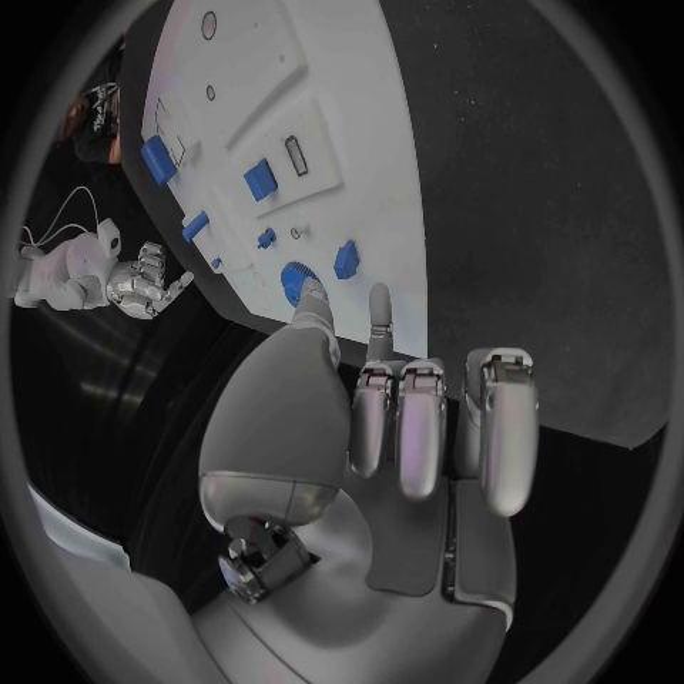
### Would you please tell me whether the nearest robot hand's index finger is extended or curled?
The index finger is extended, pointing out over the white surface.

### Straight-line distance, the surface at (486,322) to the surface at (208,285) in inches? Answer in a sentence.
The distance separating the surface at (486,322) and the surface at (208,285) is roughly 25.7in.

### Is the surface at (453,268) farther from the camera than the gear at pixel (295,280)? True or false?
false

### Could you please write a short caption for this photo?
A robot hand reaches toward blue parts laid out on a white work surface.

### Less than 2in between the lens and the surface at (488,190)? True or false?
false

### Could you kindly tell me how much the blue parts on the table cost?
I'm afraid I can't tell what the blue parts cost from the photo.

